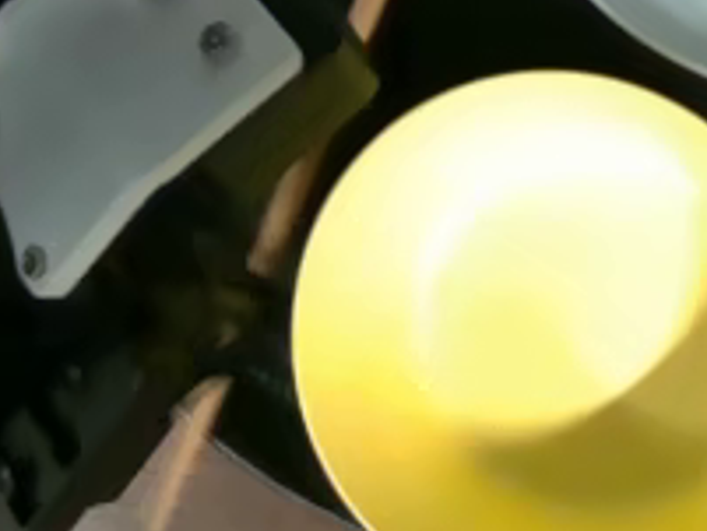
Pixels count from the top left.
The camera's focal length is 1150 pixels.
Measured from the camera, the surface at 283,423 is 326 millimetres away.
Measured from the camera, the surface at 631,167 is 268 millimetres away.
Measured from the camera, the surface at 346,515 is 316 millimetres away.
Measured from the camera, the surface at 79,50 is 209 millimetres away.
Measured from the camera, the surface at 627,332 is 273 millimetres away.
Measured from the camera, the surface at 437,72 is 307 millimetres away.
